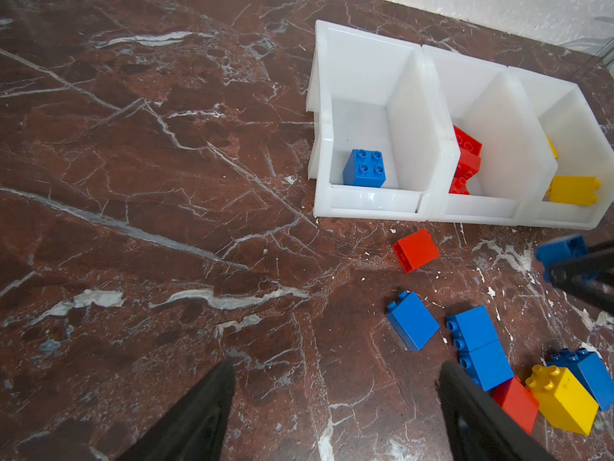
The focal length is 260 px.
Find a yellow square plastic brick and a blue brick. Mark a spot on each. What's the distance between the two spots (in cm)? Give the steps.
Yellow square plastic brick: at (568, 407), depth ≈ 22.8 cm
Blue brick: at (412, 320), depth ≈ 23.8 cm
Gap across the image ≈ 15.1 cm
Depth gap = 23.8 − 22.8 = 1.0 cm
Total distance = √(gap across the image² + depth gap²) = √(15.1² + 1.0²) = 15.1 cm
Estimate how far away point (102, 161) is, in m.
0.237
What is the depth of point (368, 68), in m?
0.304
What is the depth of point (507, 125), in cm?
30.9
